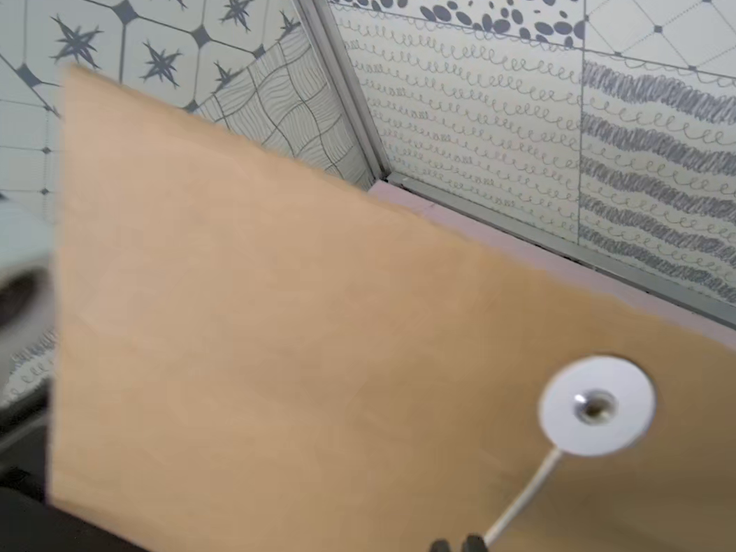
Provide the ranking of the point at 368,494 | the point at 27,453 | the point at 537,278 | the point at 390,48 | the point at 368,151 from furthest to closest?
the point at 368,151, the point at 390,48, the point at 27,453, the point at 368,494, the point at 537,278

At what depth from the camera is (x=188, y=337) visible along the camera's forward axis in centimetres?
11.0

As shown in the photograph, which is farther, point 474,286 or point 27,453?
point 27,453

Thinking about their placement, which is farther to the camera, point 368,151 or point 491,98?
point 368,151

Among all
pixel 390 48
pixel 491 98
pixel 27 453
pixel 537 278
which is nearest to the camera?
pixel 537 278

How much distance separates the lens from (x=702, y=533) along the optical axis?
97 mm

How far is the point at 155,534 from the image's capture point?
139mm

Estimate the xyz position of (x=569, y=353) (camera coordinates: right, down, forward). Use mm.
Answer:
(41, 15, 90)

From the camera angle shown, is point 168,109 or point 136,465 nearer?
point 168,109

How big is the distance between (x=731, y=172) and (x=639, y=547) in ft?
1.46

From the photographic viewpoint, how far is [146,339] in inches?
4.47

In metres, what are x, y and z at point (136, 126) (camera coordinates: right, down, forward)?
(-0.041, -0.025, 0.097)

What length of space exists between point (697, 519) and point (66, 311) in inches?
5.90

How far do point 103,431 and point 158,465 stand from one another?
1.5 cm

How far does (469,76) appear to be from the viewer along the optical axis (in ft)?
1.90

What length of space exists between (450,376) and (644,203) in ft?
1.70

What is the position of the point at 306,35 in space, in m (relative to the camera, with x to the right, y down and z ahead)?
(-0.080, -0.320, 0.713)

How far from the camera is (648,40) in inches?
15.30

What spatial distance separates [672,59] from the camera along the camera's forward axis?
1.257 feet

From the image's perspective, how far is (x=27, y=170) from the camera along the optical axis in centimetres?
55.1

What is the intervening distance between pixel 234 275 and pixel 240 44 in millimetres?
629

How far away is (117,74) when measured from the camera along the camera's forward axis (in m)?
0.57

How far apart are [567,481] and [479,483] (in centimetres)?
2.1
